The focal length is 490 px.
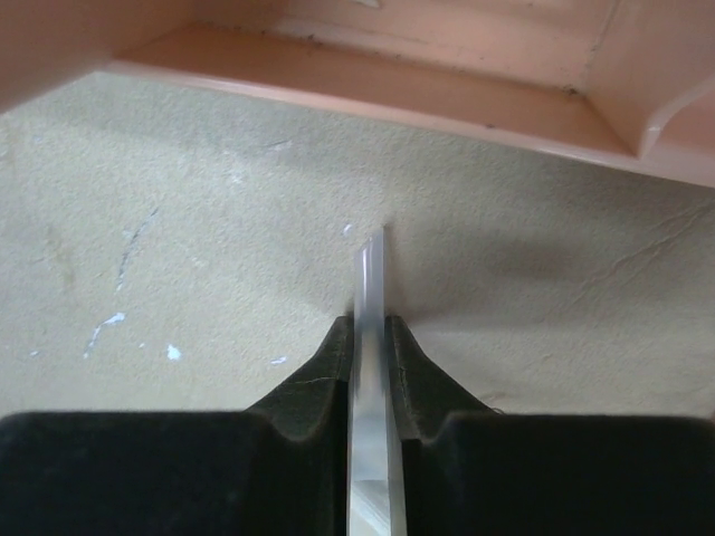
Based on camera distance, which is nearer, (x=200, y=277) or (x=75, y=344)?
(x=200, y=277)

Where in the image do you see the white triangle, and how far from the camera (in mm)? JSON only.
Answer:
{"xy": [373, 269], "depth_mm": 140}

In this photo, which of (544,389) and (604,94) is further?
(544,389)

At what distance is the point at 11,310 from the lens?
0.165 metres

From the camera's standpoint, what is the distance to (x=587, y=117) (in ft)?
0.273

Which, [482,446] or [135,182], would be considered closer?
[482,446]

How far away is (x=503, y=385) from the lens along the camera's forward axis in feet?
0.531

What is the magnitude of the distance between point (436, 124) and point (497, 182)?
0.054m

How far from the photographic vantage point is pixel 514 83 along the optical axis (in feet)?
0.312

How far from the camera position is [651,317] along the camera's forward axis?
0.139 metres

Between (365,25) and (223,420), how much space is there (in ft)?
0.273

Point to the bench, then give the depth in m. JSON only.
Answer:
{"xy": [116, 257], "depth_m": 0.147}

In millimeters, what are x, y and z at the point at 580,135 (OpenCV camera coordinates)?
(35, -21, 75)

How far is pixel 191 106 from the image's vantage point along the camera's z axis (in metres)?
0.118

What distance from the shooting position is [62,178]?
0.437 feet

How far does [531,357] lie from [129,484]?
0.463ft

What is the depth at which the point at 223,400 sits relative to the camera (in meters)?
0.182

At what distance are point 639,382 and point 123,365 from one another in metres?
0.178

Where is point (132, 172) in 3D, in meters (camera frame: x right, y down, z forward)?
(-0.059, -0.025, 0.130)
